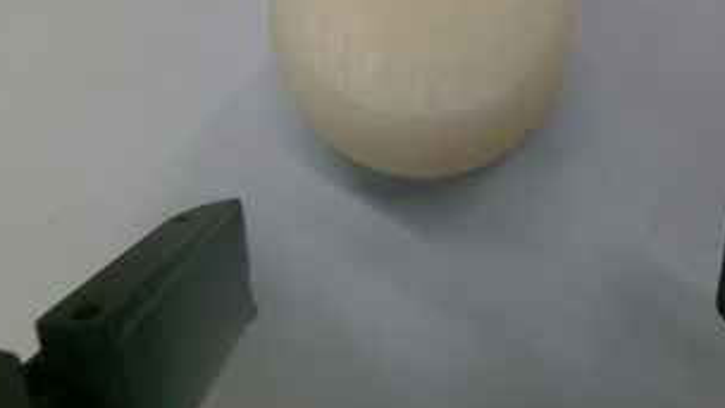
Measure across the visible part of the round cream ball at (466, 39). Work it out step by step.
Actual size ≈ 6.1 cm
Opposite edges: (273, 39), (571, 39)
Size in the image = 571 − 273 = 298 px
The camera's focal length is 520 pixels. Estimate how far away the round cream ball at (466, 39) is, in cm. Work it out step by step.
Distance = focal length × actual size ÷ size in the image = 520 × 6.1 ÷ 298 = 10.6 cm
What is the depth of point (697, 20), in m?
0.137
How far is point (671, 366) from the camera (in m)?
0.121
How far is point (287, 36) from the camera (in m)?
0.105
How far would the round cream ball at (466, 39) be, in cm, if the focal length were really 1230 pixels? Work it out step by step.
Distance = focal length × actual size ÷ size in the image = 1230 × 6.1 ÷ 298 = 25.2 cm
